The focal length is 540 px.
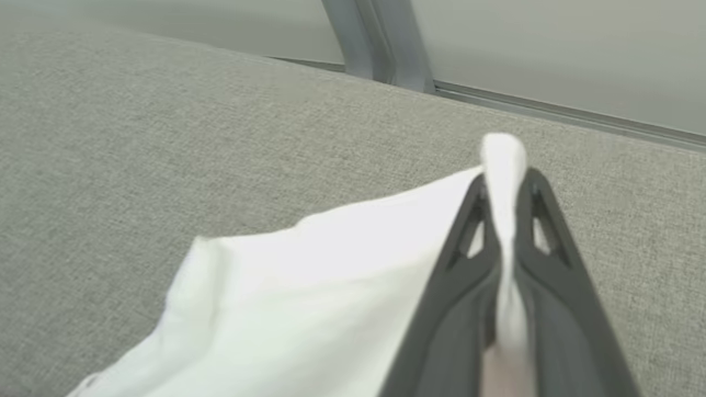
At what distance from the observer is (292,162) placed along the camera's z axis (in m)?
0.289

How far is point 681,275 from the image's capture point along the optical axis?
205 mm

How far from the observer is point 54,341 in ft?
0.836

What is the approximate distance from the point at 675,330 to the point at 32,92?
37.8 cm

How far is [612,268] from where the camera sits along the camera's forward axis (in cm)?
21.3

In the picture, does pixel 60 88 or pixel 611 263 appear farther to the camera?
pixel 60 88

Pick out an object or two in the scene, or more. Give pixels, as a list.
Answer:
- white sleeve (289, 299)

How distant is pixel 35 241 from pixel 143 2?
0.570 meters

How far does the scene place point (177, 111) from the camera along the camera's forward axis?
0.334 m

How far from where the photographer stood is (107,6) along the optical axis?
0.809 metres

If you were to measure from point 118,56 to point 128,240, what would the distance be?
0.158m

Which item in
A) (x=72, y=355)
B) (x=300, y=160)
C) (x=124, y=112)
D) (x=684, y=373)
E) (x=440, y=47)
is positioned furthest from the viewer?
(x=440, y=47)

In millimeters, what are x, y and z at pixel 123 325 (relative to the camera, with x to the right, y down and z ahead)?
(-90, 50, 251)

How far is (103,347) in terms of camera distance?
0.812ft

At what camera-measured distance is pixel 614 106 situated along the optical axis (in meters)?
0.536

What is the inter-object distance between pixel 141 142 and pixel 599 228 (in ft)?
0.794

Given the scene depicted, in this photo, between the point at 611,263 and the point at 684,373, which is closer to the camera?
the point at 684,373

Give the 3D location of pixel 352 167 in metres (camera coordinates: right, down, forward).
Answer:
(0.000, -0.016, 0.279)
